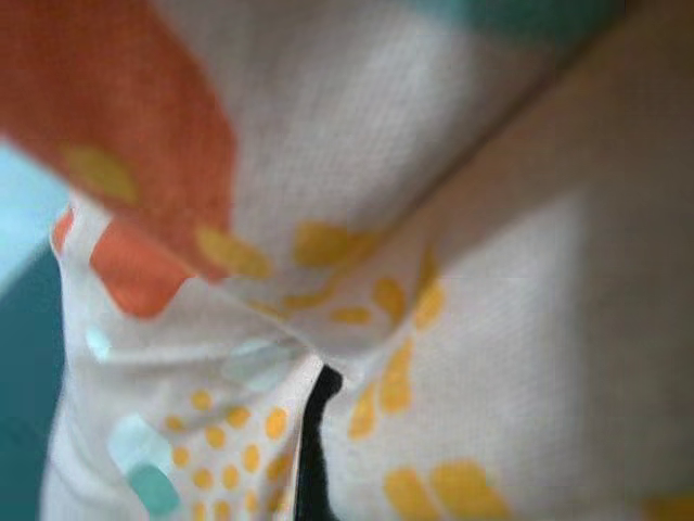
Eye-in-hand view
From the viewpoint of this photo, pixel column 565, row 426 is 0.055 m away.
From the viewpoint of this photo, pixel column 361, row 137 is 0.062 m away.
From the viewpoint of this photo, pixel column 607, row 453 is 0.053 m away.
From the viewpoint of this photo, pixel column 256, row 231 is 0.065 m away.
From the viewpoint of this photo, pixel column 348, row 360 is 0.075 m away.
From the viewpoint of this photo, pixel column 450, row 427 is 0.065 m away.
